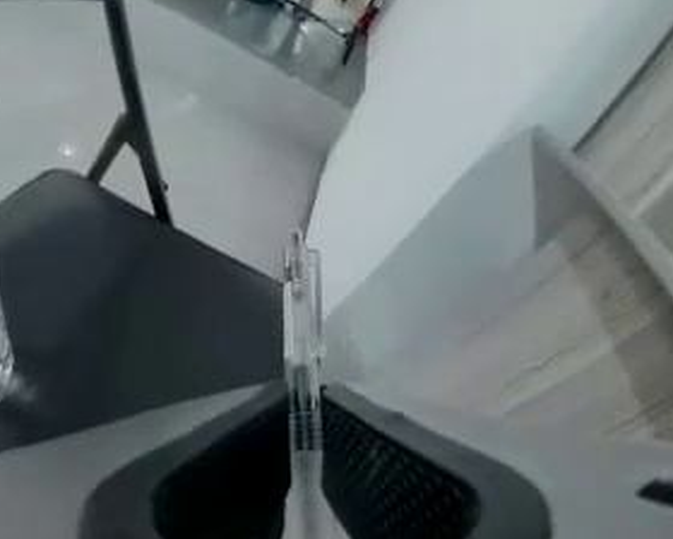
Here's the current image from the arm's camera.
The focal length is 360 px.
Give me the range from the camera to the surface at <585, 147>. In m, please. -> About 0.354 m
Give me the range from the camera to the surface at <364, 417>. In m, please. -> About 0.089 m
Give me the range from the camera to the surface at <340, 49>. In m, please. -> About 2.038 m
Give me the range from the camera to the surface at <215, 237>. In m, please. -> About 0.990 m
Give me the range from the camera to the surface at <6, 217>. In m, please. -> About 0.276 m
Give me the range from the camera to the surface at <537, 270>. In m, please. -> About 0.401 m
